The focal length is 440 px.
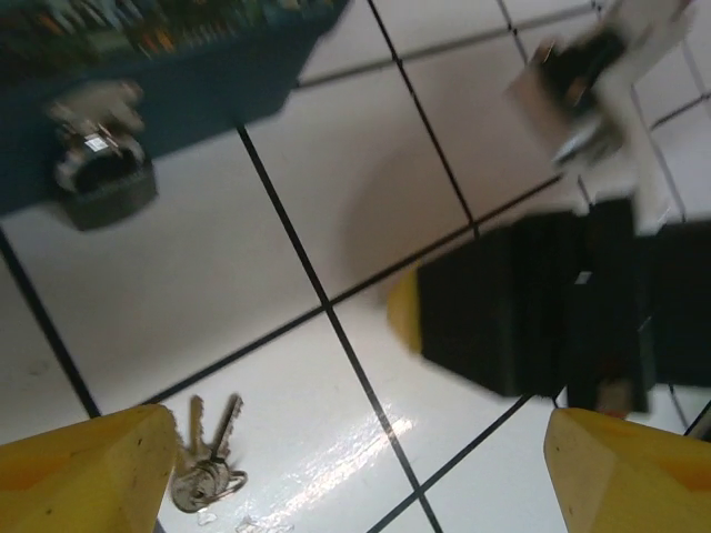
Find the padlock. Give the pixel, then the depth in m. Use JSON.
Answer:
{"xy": [100, 183], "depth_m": 0.143}

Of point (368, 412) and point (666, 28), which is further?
point (368, 412)

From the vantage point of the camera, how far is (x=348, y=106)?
0.222m

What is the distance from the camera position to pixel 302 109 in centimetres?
21.1

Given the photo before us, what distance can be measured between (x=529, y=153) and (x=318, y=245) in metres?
0.157

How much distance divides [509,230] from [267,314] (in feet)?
0.343

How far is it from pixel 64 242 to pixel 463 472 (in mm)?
207

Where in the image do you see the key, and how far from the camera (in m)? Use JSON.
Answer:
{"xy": [209, 458], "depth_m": 0.171}

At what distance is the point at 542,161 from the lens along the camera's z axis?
27.8cm

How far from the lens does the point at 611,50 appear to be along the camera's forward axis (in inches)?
5.48

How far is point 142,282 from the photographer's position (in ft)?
0.560

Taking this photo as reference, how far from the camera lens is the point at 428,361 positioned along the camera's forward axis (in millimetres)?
160

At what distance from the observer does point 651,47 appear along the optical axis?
136mm

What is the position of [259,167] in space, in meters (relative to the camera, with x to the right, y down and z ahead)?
(-0.042, -0.046, 0.197)

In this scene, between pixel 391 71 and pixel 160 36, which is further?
pixel 391 71

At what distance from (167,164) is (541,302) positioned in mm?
154

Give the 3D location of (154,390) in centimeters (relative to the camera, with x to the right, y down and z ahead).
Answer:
(-7.6, 4.6, 16.7)

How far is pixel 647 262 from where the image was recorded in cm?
13.0
